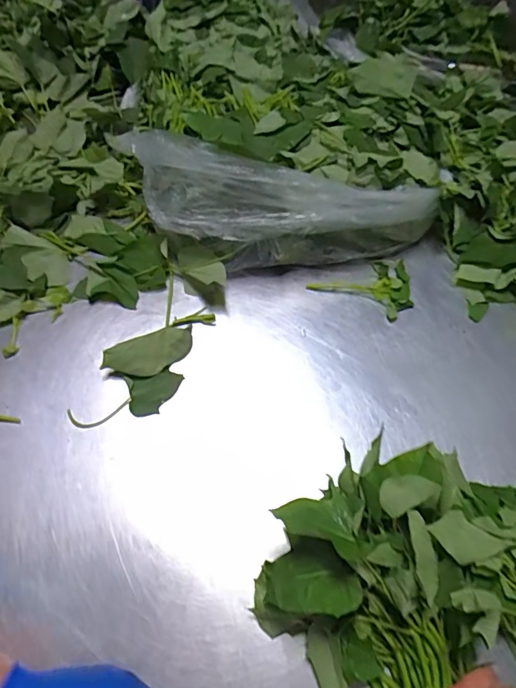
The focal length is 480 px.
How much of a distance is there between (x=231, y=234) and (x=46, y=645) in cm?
48.0

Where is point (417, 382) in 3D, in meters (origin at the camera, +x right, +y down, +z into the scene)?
(0.193, 0.046, 0.578)

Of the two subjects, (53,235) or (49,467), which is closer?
(49,467)

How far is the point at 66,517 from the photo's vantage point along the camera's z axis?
0.500 metres

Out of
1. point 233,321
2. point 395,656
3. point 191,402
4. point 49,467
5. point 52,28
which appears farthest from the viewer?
point 52,28

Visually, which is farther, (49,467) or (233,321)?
(233,321)

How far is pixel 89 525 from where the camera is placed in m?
0.498

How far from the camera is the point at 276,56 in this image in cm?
77.2

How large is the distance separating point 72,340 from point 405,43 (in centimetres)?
81.5

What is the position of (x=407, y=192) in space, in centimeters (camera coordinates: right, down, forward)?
(19.3, -19.5, 61.6)

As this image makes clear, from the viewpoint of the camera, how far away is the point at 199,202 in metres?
0.592

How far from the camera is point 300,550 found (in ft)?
1.413

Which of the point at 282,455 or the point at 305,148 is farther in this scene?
the point at 305,148

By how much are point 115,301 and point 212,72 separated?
0.379 m

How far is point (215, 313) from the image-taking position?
633 mm

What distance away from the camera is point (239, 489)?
529 mm

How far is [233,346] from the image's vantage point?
60.7 cm

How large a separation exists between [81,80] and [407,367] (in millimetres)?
734

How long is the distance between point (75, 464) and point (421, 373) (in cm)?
41.5

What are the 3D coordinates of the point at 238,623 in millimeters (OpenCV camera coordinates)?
(-19, 264, 451)

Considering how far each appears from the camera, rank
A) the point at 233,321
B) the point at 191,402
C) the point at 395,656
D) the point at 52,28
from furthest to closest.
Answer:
the point at 52,28 → the point at 233,321 → the point at 191,402 → the point at 395,656

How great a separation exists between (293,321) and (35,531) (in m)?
0.378

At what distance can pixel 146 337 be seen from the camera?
58.6 centimetres
